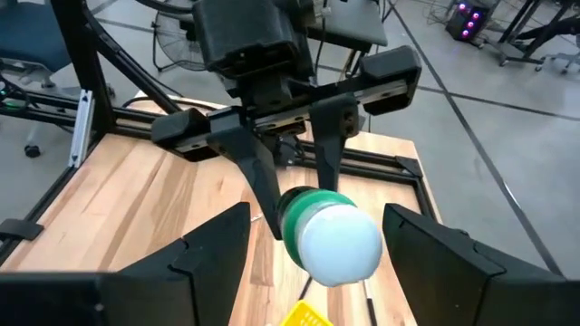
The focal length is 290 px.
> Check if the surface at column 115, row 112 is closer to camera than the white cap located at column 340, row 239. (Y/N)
N
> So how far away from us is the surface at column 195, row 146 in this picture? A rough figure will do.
It's about 21 cm away.
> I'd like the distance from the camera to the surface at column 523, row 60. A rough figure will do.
Roughly 388 cm from the viewpoint.
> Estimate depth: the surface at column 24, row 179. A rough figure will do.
About 142 cm.
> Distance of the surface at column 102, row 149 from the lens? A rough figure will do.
Its depth is about 61 cm.
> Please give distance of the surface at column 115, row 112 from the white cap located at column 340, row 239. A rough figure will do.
Approximately 72 cm.
